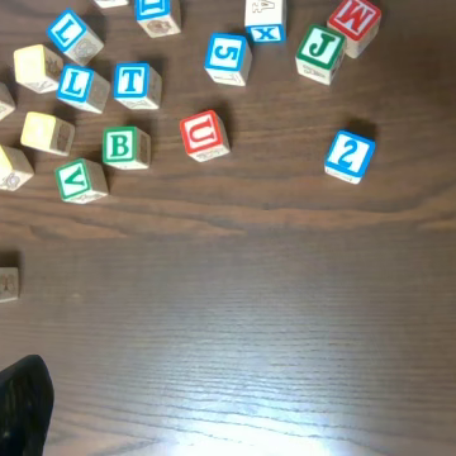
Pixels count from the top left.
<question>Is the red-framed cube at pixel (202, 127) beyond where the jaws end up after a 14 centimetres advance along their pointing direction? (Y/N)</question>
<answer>Y</answer>
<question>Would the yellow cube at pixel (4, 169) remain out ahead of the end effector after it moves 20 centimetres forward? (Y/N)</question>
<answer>Y</answer>
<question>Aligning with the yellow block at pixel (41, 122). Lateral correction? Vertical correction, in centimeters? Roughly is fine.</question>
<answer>18 centimetres left, then 0 centimetres up</answer>
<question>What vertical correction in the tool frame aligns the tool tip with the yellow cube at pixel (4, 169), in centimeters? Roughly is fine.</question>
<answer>3 centimetres down</answer>
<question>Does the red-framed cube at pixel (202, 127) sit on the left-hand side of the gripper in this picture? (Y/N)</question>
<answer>Y</answer>
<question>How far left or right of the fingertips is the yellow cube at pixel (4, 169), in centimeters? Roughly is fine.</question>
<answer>22 centimetres left</answer>
